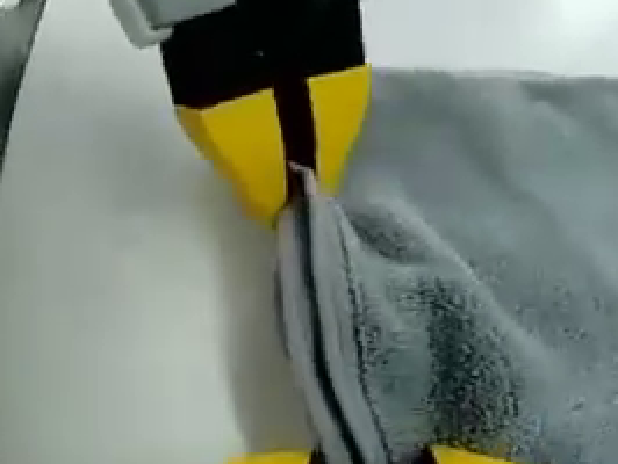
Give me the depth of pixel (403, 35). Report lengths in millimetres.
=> 245 millimetres
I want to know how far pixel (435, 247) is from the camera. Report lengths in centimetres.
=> 15.3 centimetres
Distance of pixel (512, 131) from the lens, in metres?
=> 0.191 metres
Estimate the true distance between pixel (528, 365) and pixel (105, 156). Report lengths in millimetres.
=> 162 millimetres
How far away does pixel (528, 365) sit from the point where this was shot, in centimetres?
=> 13.1 centimetres
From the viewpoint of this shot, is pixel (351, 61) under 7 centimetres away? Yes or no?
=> no
